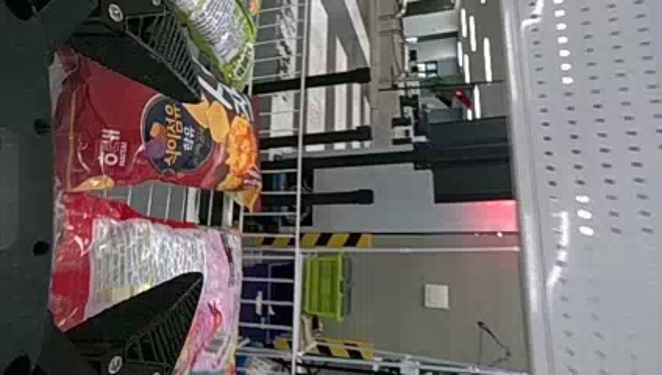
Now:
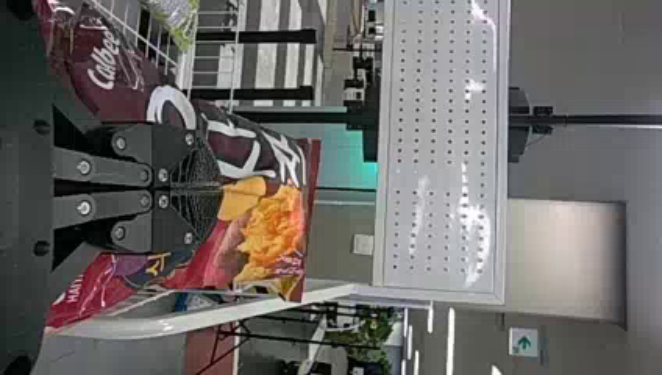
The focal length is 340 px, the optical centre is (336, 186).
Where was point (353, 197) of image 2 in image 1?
[419, 243]
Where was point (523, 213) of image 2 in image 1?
hidden
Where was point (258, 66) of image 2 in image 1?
[308, 112]
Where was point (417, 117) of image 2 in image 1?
[575, 148]
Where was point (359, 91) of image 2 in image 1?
[408, 128]
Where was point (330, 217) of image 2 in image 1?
[395, 266]
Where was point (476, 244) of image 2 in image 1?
out of view
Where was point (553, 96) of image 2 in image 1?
hidden
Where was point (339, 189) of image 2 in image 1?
[404, 234]
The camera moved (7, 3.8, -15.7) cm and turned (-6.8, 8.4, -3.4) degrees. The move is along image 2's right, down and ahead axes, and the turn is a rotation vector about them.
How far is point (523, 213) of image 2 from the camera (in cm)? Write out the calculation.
In image 1: hidden, so can't triangulate
Estimated depth ≈ 205.8 cm
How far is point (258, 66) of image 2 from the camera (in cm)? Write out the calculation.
In image 1: (308, 112)
Lens distortion: small
Without the rotation = (308, 112) rotated by (6.8, -8.4, 3.4) degrees = (261, 63)
Parallax in x = 261 - 258 = 3 px, too small to triangulate
Estimated depth ≈ 333.1 cm
